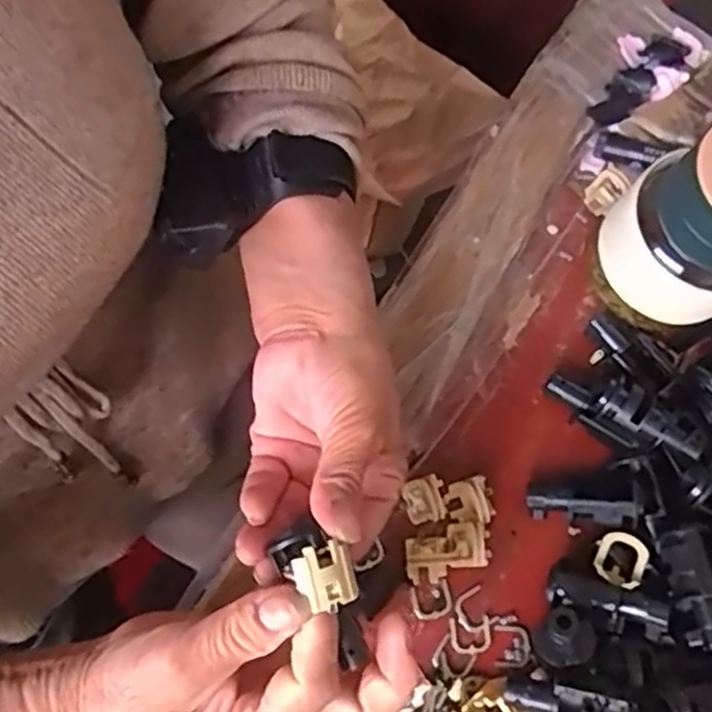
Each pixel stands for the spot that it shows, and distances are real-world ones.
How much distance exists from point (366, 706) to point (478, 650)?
10.3cm

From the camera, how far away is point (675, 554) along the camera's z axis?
0.33 meters

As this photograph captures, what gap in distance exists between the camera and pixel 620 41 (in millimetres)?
427

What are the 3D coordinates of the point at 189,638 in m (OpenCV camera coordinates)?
(-0.057, 0.097, 0.249)

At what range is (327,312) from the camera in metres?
0.30

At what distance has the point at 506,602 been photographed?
1.155ft

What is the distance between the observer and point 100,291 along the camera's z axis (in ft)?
0.93

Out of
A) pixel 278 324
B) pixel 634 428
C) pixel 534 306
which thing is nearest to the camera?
pixel 278 324

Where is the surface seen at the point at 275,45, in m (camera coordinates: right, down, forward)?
(-0.037, -0.142, 0.331)

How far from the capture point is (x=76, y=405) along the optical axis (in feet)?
1.07

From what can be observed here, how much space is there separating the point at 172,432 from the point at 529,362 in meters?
0.20

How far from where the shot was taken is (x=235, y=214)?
322 mm

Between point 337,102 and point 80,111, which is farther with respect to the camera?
point 337,102

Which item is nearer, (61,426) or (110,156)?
(110,156)

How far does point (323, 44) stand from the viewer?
338mm

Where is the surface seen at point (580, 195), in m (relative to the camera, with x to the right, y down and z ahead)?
(0.130, -0.093, 0.419)

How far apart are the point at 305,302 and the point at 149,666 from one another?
0.499 feet

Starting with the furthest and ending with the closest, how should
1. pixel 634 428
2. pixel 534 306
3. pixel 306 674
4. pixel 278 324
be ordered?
pixel 534 306
pixel 634 428
pixel 278 324
pixel 306 674

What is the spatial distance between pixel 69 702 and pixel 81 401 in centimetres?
12.6

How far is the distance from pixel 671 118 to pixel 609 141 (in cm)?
3.6

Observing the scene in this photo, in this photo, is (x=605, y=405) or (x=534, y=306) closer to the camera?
(x=605, y=405)

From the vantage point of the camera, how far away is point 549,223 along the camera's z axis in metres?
0.41
